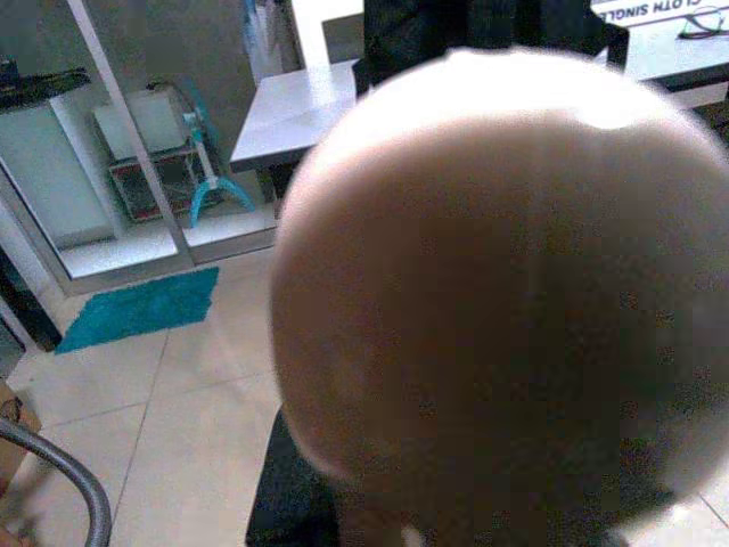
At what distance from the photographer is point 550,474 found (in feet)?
0.219

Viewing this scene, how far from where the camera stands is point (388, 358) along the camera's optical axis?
0.071m

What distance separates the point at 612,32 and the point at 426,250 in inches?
23.85

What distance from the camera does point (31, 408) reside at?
4.000ft

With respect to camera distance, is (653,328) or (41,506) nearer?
(653,328)

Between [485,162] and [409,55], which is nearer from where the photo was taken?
[485,162]

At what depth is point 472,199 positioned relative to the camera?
65 millimetres

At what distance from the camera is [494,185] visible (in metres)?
0.064

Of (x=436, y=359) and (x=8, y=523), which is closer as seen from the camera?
(x=436, y=359)

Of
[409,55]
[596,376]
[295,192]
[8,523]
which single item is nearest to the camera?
[596,376]

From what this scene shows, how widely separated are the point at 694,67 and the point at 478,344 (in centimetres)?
78.1

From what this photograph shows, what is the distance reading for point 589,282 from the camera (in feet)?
0.204

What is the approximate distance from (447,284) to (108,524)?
110.0 cm

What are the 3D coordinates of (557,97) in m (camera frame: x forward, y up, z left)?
(0.067, 0.026, -0.028)

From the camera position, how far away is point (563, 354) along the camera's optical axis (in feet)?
0.206

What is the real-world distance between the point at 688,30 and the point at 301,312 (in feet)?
3.552

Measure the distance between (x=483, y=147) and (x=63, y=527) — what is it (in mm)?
1201

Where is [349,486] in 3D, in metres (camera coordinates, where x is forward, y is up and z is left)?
(0.081, -0.038, 0.003)

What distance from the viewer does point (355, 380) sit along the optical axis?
0.075 meters

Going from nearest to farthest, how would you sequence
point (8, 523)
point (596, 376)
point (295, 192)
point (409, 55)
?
point (596, 376)
point (295, 192)
point (409, 55)
point (8, 523)

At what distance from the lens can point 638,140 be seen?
64 mm

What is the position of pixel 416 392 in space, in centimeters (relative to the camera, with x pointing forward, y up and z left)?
(7.1, -1.9, -0.8)

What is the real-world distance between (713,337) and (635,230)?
2.3 centimetres
